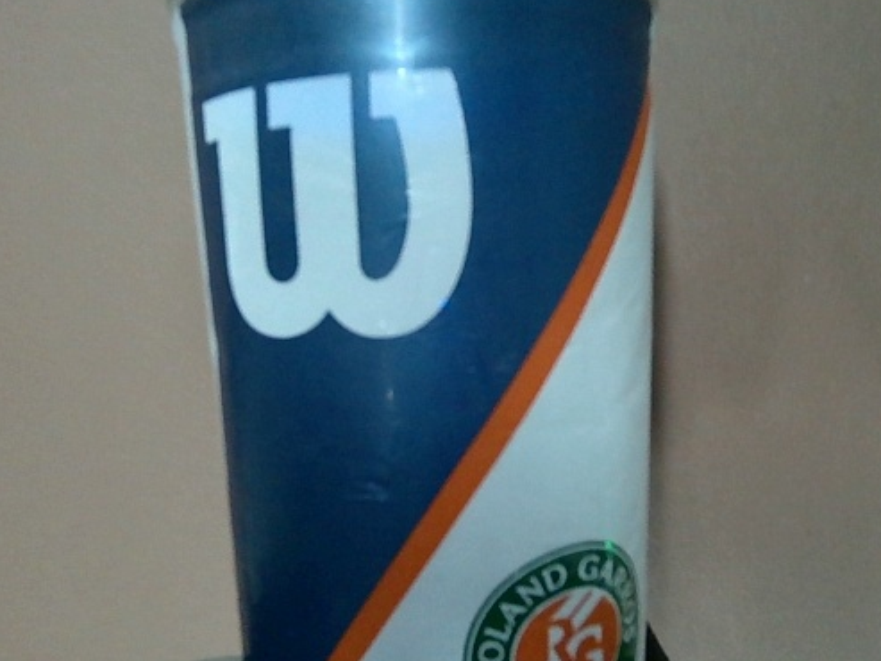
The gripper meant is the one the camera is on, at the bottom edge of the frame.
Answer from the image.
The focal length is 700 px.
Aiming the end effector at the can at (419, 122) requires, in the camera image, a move up.
